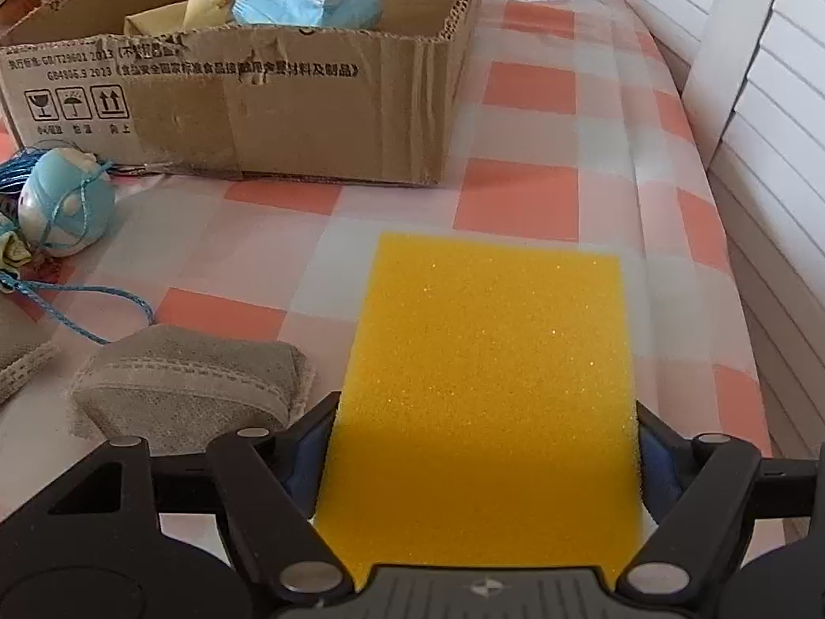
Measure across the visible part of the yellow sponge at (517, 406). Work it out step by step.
Real span ≈ 6.2 cm
Opposite edges: (339, 410), (634, 404)
Span in the image = √((634 − 339)² + (410 − 404)²) = 295 px
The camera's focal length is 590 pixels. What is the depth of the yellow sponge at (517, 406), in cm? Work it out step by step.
Distance from the camera = focal length × real span / span in the image = 590 × 6.2 / 295 = 12.4 cm
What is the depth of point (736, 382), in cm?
21.3
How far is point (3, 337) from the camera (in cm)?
17.1
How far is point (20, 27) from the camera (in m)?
0.228
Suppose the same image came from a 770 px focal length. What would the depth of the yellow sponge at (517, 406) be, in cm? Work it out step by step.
Distance from the camera = focal length × real span / span in the image = 770 × 6.2 / 295 = 16.2 cm
